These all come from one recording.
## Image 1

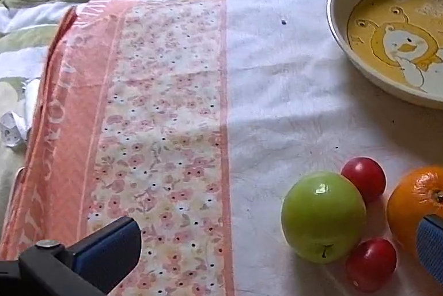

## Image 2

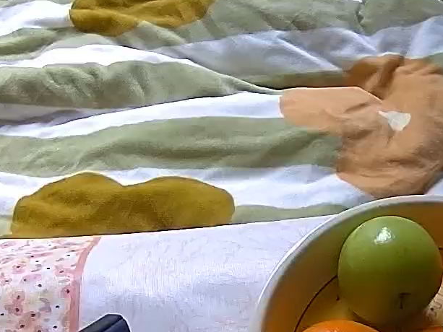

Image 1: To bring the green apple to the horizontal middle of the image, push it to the left.
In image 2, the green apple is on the right.
